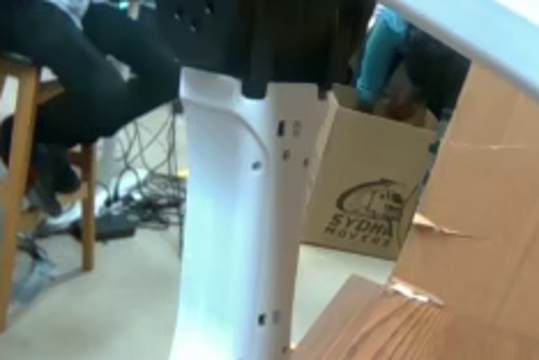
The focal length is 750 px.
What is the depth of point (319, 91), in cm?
38.5
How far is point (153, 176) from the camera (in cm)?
294.9
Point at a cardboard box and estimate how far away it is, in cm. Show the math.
Pixel: (376, 153)
Opposite edges: (344, 247), (384, 122)
Size in pixels = √((384 − 344)² + (247 − 122)²) = 131 px
Real size ≈ 57.4 cm
Distance = focal length × real size ÷ size in pixels = 750 × 57.4 ÷ 131 = 328.6 cm
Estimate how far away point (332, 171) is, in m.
3.163
